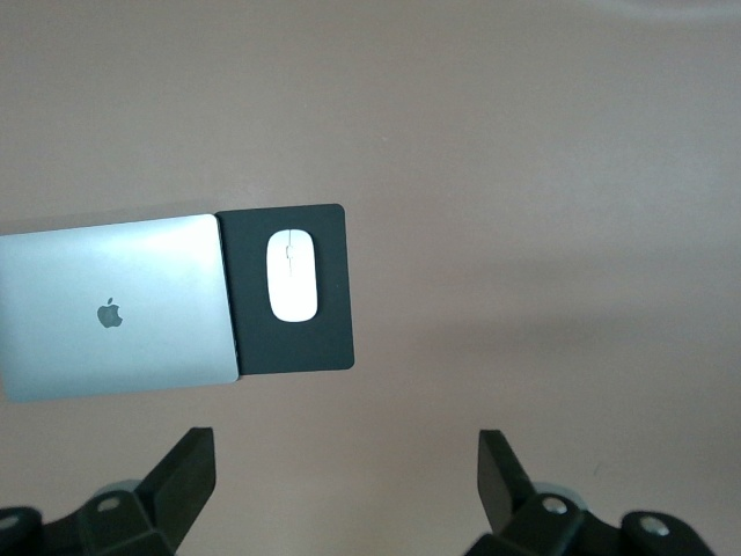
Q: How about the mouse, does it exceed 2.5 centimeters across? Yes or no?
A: Yes.
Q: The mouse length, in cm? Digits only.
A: 11.5
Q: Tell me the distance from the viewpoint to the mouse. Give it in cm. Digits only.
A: 54.9
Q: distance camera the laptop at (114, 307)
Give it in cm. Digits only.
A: 55.5
